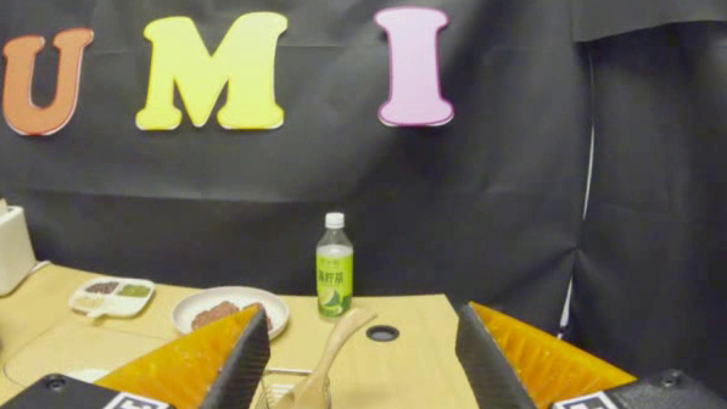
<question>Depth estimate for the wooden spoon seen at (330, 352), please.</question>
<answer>Roughly 0.372 m from the viewpoint.</answer>
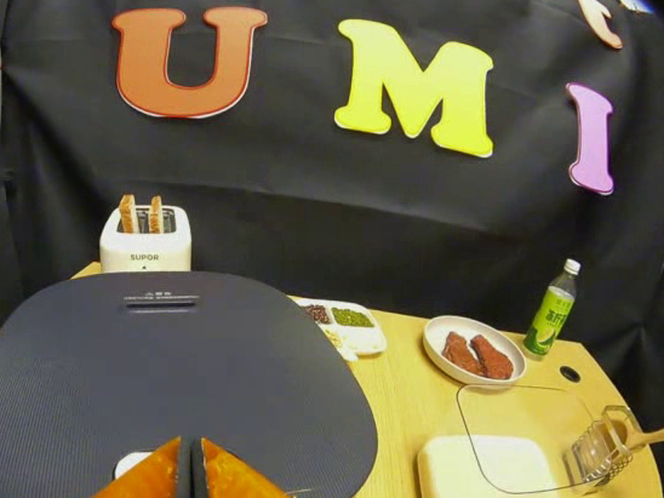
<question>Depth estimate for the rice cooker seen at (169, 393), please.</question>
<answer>Roughly 0.146 m from the viewpoint.</answer>
